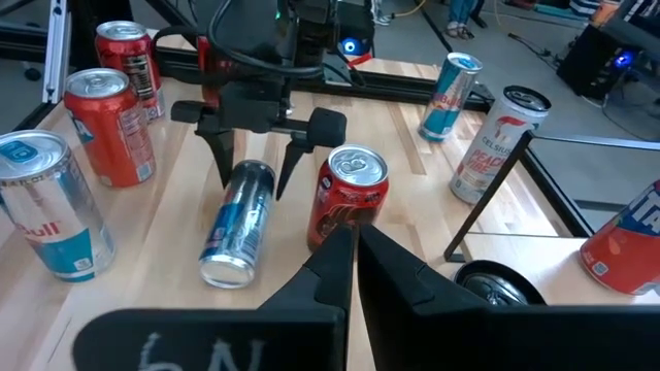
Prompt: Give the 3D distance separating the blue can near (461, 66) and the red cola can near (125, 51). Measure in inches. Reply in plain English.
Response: The real-world distance between the blue can near (461, 66) and the red cola can near (125, 51) is approximately 17.4 in.

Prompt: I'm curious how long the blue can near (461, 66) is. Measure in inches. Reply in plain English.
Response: The longest side of the blue can near (461, 66) is approximately 5.5 in.

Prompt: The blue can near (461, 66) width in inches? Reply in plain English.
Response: The width across the blue can near (461, 66) works out to 1.8 in.

